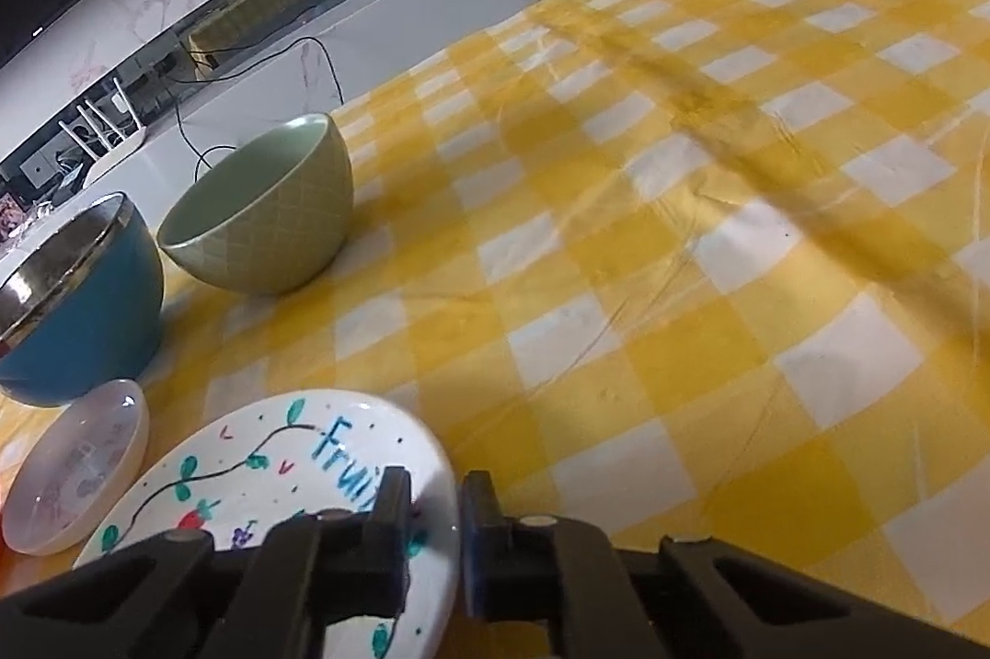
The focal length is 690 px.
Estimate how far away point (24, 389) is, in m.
0.279
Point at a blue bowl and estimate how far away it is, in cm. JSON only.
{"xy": [72, 323], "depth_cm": 26.9}
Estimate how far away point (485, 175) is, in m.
0.287
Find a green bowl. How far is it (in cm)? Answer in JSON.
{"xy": [266, 220], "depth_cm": 25.4}
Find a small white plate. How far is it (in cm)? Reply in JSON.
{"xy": [87, 457], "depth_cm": 27.4}
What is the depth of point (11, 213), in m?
1.609
